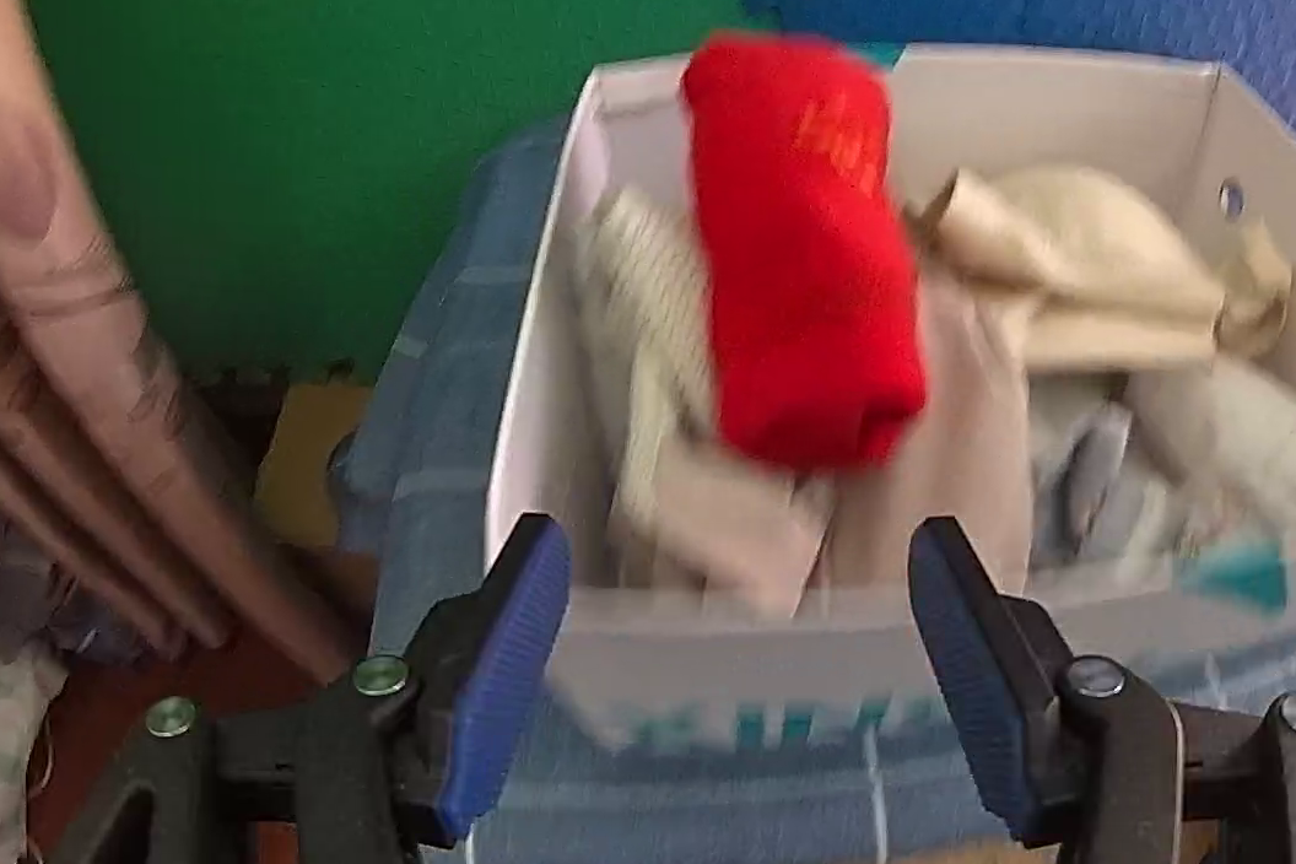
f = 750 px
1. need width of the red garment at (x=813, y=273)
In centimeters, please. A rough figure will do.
roughly 5 centimeters
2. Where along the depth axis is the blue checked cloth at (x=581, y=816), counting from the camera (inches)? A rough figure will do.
roughly 8 inches
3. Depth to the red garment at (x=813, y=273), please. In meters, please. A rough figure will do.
roughly 0.17 meters
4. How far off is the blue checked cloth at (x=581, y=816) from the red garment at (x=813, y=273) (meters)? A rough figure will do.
roughly 0.18 meters
